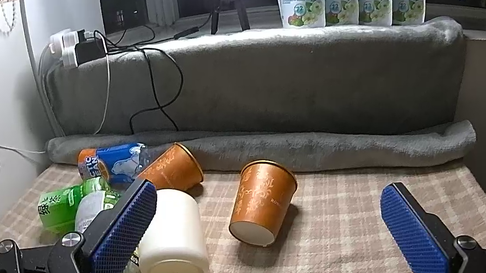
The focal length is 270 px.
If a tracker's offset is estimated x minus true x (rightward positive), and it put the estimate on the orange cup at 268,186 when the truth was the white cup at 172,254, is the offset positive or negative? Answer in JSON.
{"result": "positive"}

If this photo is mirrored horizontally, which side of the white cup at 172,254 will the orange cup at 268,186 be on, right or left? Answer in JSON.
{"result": "left"}

